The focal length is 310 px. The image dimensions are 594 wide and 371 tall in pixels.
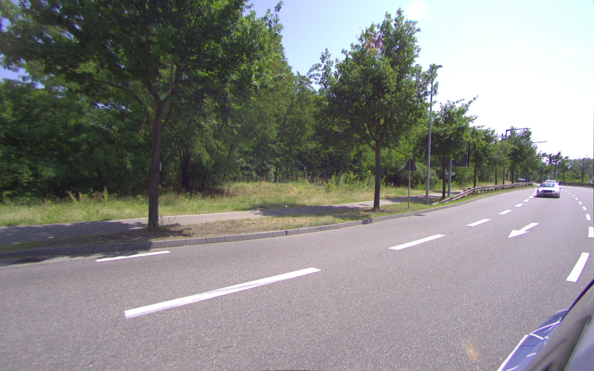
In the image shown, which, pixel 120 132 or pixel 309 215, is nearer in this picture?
pixel 309 215

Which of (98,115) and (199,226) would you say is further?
(98,115)

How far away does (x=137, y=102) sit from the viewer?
780cm

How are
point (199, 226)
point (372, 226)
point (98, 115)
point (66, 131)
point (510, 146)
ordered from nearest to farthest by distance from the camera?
point (199, 226) < point (372, 226) < point (98, 115) < point (66, 131) < point (510, 146)

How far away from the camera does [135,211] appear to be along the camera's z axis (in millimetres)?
11901

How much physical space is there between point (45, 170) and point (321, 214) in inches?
500

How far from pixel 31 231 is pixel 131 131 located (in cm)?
751

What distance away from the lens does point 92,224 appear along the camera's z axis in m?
9.78

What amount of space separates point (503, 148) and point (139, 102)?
4465 centimetres

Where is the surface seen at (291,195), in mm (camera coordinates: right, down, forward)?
(-67, 858, 20167)

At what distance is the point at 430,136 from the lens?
75.3ft

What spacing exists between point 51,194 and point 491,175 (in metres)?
68.8

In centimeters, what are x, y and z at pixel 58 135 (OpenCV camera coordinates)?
(-1345, -255, 1758)

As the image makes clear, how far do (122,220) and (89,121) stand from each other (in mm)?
7049

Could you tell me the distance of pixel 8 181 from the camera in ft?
43.7

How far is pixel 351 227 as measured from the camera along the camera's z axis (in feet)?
36.2

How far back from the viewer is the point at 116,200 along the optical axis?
48.4 ft

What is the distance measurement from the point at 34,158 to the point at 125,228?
30.1ft

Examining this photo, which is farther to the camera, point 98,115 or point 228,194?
point 228,194

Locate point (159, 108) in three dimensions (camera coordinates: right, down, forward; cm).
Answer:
(-364, -193, 839)

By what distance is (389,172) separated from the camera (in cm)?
3397

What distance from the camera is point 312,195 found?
19.6 m

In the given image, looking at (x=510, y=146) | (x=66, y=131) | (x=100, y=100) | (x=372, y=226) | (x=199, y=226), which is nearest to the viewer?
(x=100, y=100)
